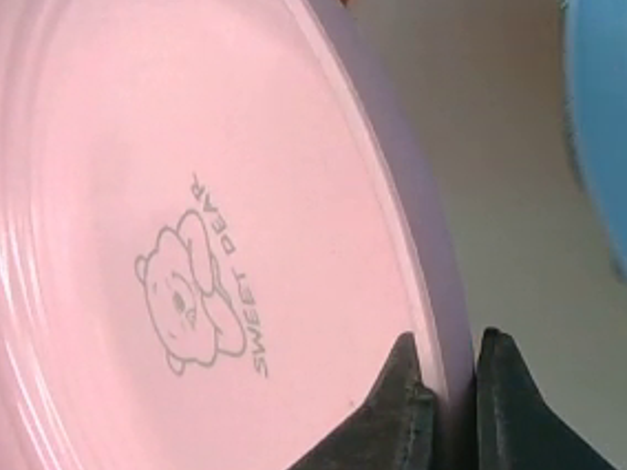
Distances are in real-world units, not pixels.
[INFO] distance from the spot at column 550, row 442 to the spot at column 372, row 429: 20 mm.
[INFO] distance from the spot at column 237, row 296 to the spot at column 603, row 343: 184 mm.
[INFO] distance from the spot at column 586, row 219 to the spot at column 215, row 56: 192 mm.
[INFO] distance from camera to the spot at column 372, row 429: 98 mm.
